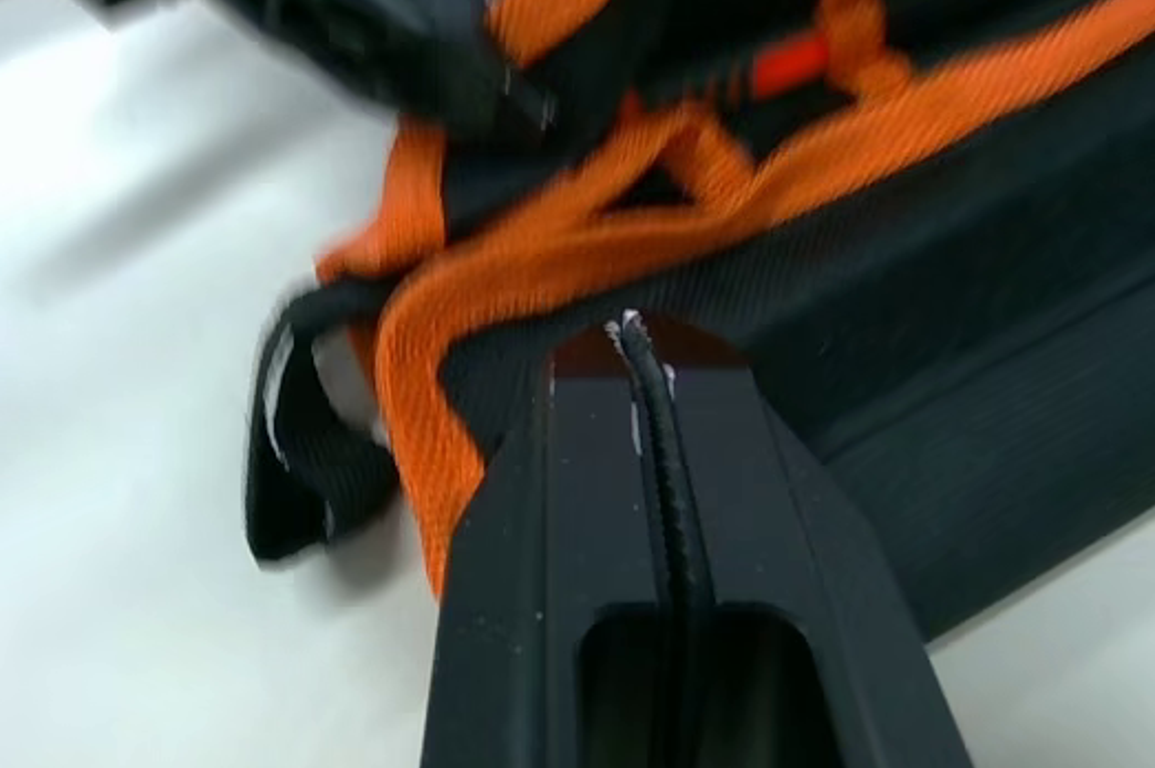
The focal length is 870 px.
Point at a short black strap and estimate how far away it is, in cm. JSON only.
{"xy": [323, 477], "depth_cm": 11.5}
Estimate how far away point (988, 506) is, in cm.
10.3
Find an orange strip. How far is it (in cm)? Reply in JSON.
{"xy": [500, 276], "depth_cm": 12.4}
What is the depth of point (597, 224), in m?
0.129
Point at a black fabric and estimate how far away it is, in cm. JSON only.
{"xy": [1074, 206], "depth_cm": 12.5}
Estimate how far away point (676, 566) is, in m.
0.060
